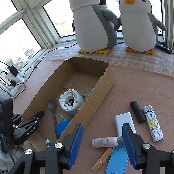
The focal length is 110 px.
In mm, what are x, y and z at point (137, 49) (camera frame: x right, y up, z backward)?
(170, 134, -319)

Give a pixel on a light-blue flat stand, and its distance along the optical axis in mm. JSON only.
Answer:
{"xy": [117, 162], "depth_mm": 158}

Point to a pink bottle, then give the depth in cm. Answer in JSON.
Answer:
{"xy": [104, 141], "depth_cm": 17.7}

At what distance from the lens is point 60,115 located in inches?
11.17

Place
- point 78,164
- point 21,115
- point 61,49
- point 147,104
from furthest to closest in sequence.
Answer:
1. point 61,49
2. point 21,115
3. point 147,104
4. point 78,164

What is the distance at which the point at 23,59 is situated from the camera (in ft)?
2.043

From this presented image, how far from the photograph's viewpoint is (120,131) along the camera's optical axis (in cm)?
17.9

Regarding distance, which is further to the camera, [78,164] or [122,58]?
[122,58]

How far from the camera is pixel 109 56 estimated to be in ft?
1.224

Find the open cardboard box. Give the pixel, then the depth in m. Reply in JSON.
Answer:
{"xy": [99, 88], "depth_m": 0.228}

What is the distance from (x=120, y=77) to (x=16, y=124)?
1.094ft

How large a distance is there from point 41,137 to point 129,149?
0.864 feet

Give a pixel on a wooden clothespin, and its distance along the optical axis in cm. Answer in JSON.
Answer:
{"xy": [101, 159], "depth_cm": 16.7}

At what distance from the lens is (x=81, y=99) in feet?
0.794

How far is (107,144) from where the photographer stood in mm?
172

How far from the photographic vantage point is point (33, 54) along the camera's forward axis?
0.674 m

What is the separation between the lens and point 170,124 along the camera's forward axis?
0.519 ft

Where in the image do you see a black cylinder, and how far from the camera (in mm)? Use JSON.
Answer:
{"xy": [136, 111], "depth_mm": 198}

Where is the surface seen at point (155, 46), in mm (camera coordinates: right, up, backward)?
(253, 164, -322)

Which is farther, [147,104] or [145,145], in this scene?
[147,104]

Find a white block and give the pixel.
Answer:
[124,121]

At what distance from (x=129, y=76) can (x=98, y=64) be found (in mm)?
92

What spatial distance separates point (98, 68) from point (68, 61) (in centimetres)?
11.2
